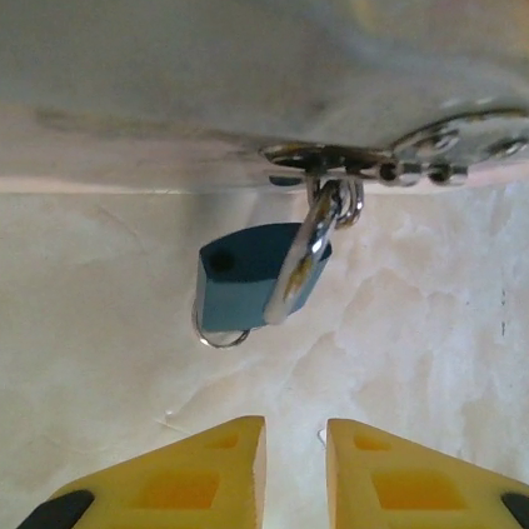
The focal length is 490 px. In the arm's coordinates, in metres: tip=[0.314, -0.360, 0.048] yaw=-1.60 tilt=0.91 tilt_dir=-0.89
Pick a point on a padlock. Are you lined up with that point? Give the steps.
Padlock: at (241, 253)
Going straight down, the gripper lands at: (202, 415)
Error right in the image ≈ -0.004 m
Error up in the image ≈ 0.037 m
Image right, in the arm's axes = (cos(yaw), sin(yaw)) = (cos(-1.60), sin(-1.60)) = (-0.029, -1.000)
Image up, in the arm's axes = (-sin(yaw), cos(yaw)) = (1.000, -0.029)
Move = error right × image right + error up × image up = -0.004 × (-0.029, -1.000) + 0.037 × (1.000, -0.029) = (0.037, 0.003) m
Target = tip + move = (0.314, -0.360) + (0.037, 0.003) = (0.351, -0.357) m
Distance to move = √(0.037² + 0.003²) = 0.037 m
Lined up (within 0.02 m)? 0.037 ≥ 0.02, so no
